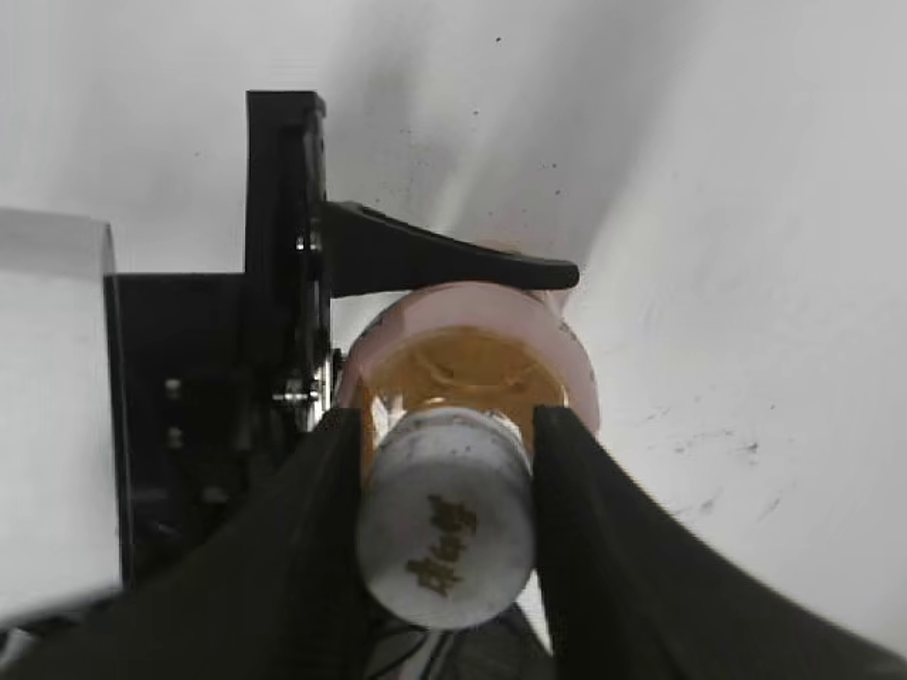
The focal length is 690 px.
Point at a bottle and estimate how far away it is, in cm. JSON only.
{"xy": [448, 374], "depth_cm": 14.9}
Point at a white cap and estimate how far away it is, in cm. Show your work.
Location: (445, 539)
Edge pixels: (445, 408), (445, 628)
Apparent span = 628 - 408 = 220 px
Physical span ≈ 3.4 cm
Distance = focal length · physical span / apparent span = 690 · 3.4 / 220 = 10.7 cm
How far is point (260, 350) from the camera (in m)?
0.176
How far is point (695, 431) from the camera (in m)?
0.324
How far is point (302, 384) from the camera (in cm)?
17.8
